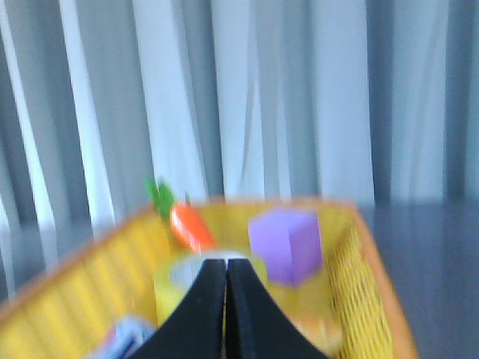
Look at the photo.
Question: To crop away whatever lies beyond the carrot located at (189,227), on the side opposite the purple cube located at (284,236), which edge of the image would you trim, left or right?
[A] right [B] left
Answer: [B]

Question: Is the x-value of the carrot larger than that of the purple cube located at (284,236) in the image?
[A] no [B] yes
Answer: [A]

